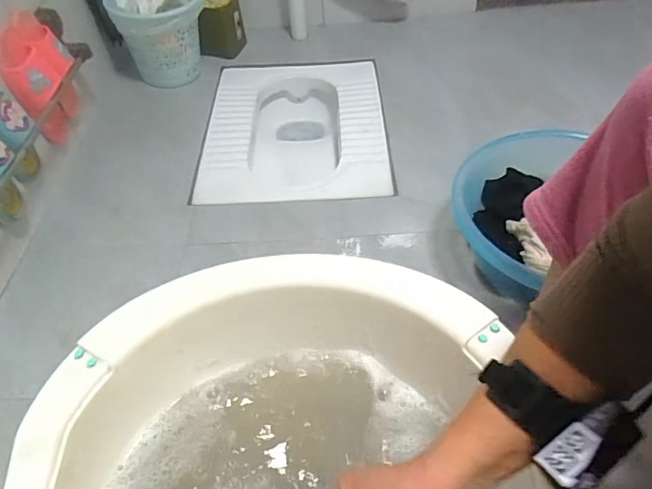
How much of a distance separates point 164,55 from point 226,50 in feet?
0.814

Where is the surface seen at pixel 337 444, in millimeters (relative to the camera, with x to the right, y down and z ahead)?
(13, 226, 533)

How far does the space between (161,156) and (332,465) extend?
817 mm

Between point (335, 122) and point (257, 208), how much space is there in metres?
0.583

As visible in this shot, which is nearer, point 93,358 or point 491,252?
point 93,358

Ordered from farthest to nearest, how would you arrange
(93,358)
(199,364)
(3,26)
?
(3,26), (199,364), (93,358)

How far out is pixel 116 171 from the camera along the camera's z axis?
3.364ft

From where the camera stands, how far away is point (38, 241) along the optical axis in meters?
0.884

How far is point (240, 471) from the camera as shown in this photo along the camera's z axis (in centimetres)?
51.5

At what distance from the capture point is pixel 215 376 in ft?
1.937

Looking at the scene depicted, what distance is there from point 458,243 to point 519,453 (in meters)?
0.568

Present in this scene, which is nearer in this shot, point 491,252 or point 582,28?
point 491,252

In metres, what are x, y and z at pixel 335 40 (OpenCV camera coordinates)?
(0.029, -0.649, 1.495)

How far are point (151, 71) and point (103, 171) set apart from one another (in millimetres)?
383

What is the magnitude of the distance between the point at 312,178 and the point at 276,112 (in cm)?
39.6

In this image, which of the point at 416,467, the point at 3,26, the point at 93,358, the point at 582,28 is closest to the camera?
the point at 416,467

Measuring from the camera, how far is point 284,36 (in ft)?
4.921

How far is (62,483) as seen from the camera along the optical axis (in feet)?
1.601

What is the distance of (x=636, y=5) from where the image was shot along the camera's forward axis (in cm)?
144.7

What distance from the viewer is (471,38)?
1.489 m

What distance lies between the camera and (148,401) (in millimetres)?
553

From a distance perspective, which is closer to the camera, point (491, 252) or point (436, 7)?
point (491, 252)

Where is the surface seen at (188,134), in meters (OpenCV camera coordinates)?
(-0.344, -0.275, 1.175)
